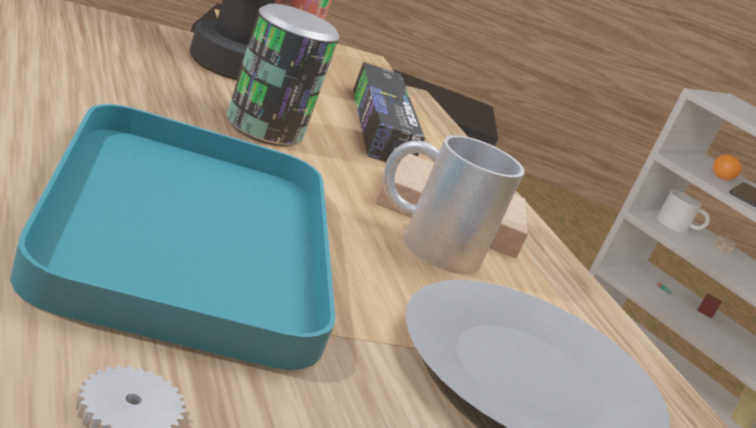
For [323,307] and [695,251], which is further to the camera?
[695,251]

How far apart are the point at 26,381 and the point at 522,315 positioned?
1.205ft

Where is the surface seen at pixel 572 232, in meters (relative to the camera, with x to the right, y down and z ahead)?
(0.740, 0.069, 3.575)

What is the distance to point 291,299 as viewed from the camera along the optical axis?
61.6cm

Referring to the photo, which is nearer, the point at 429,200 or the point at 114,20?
the point at 429,200

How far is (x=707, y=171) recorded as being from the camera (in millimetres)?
2274

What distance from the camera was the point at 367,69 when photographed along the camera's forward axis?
104.2cm

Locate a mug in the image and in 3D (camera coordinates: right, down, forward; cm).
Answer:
(456, 201), at (6.0, -1.0, 72.3)

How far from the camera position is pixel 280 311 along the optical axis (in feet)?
1.961

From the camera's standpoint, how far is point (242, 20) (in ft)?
3.132

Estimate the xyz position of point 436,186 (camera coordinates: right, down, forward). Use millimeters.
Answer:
(45, -21, 733)

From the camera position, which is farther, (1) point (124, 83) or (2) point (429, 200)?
(1) point (124, 83)

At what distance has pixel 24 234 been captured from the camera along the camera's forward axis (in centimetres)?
53.2

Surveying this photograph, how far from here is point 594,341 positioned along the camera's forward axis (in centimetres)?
69.6

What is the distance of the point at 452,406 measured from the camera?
1.898 ft

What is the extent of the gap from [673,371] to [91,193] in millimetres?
456

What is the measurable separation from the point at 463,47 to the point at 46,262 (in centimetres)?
335.7

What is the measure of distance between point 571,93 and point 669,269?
813 mm

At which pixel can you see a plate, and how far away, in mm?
(529, 359), 656 mm
